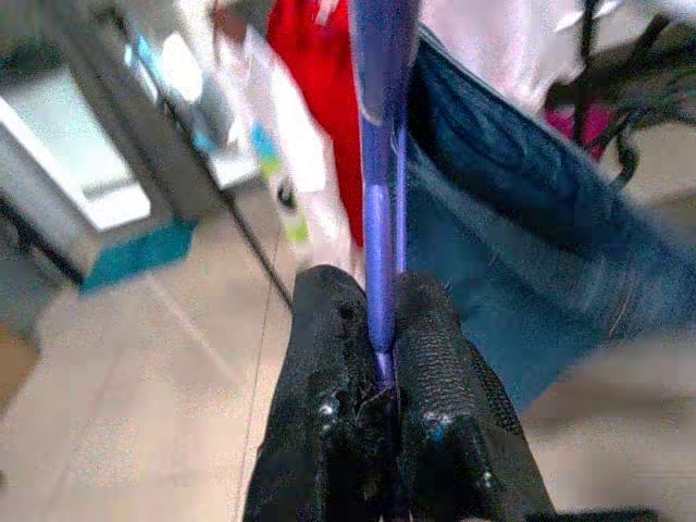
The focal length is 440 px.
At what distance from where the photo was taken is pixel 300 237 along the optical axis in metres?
0.982

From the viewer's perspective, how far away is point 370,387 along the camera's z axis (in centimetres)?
6.3

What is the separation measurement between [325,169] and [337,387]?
0.742 meters

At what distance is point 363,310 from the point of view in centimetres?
7.4

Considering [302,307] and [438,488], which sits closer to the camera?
[438,488]

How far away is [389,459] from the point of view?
6.2 cm

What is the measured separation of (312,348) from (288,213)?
892 millimetres

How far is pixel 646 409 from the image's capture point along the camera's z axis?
0.835 meters

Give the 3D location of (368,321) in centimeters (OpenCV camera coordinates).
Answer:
(0.4, 1.2, 7.4)

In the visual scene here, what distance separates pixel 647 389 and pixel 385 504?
1.008m

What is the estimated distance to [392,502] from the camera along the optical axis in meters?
0.067

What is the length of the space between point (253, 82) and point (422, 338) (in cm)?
75.0

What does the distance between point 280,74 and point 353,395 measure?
71.9 centimetres

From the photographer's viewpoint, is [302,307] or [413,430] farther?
[302,307]

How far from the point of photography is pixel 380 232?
73 millimetres

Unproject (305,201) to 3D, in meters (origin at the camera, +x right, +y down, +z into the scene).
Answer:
(-0.081, -0.096, 0.850)

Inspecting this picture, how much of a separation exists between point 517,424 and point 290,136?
2.409 ft

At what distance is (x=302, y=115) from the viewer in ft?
2.373

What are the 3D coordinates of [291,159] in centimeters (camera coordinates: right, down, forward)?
(-9.6, -16.1, 77.1)

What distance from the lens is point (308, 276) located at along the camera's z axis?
0.090m
